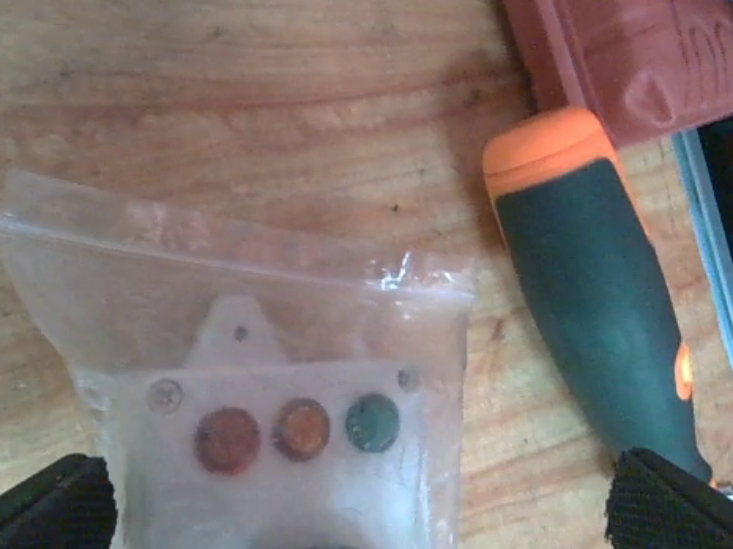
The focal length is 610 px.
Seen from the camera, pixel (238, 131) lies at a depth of 15.2 cm.
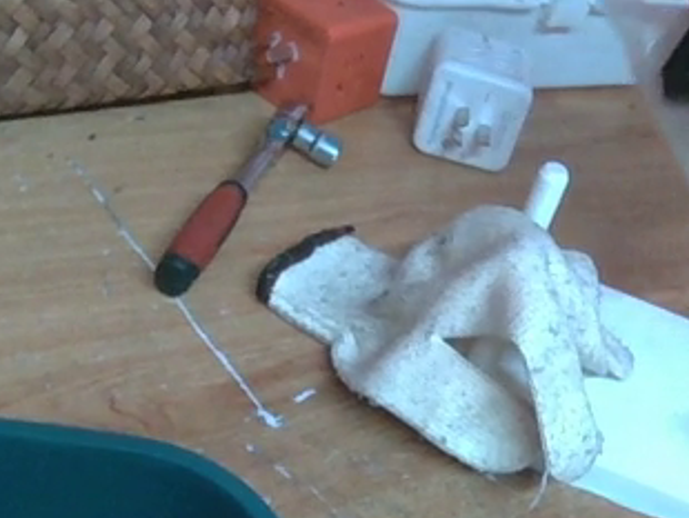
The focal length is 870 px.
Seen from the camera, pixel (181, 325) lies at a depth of 35.9 cm.
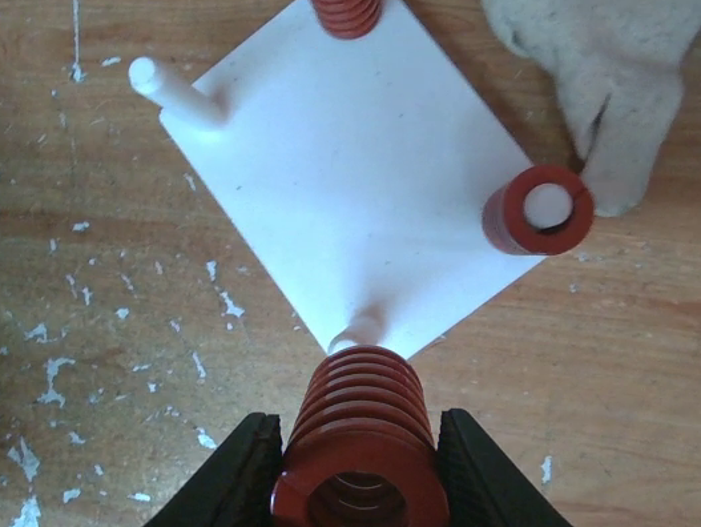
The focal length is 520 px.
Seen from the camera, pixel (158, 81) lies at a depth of 17.9 cm.
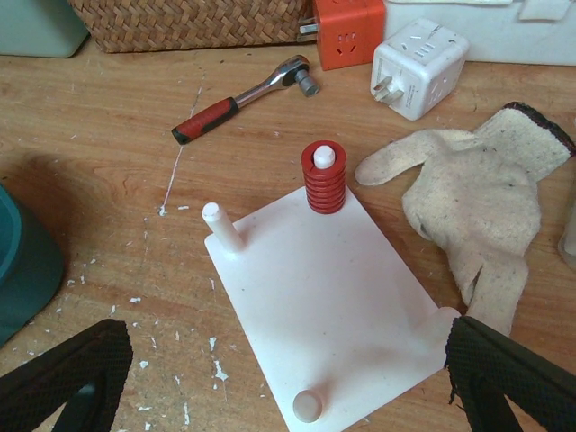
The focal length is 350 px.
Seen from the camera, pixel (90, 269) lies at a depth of 29.0 cm.
